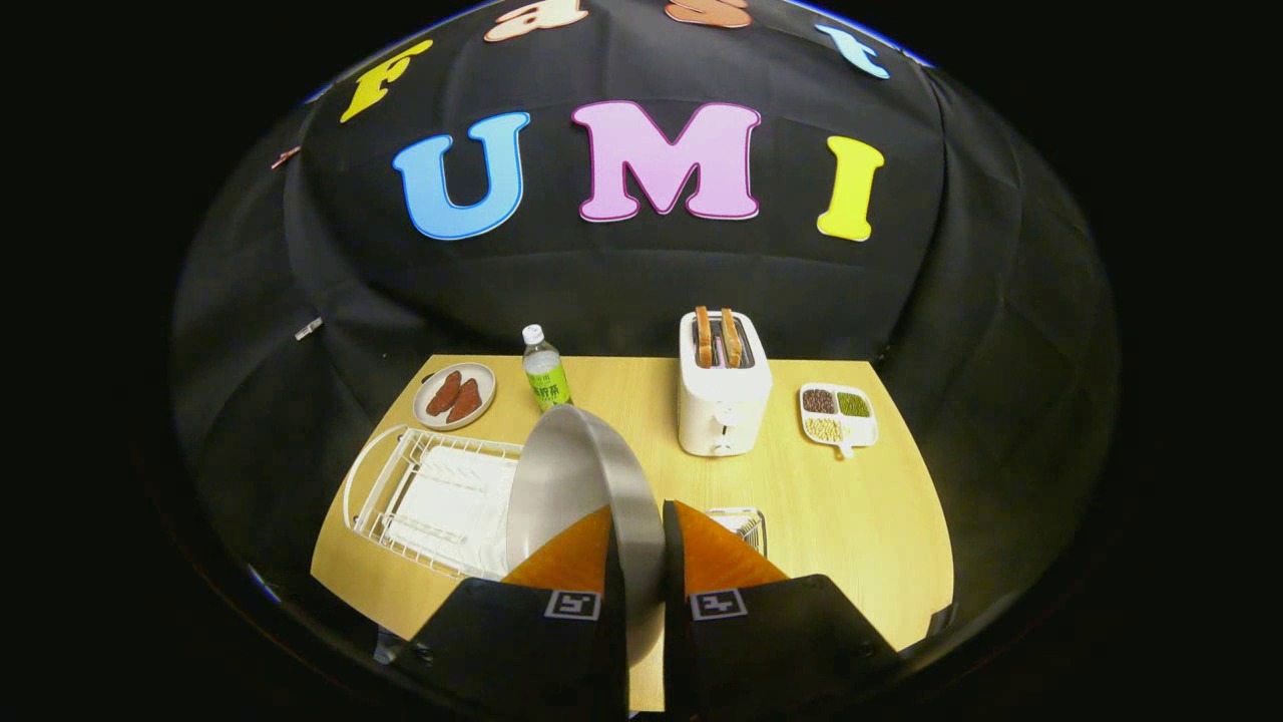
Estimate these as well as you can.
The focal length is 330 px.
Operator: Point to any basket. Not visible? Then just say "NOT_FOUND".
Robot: column 740, row 523
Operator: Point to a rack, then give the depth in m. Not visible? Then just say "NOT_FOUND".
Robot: column 431, row 496, 0.404 metres
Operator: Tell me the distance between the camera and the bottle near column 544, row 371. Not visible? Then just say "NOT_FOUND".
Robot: 0.453 metres.
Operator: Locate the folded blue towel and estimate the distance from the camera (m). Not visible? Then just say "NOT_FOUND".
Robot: NOT_FOUND
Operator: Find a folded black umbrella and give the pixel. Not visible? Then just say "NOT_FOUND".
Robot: NOT_FOUND
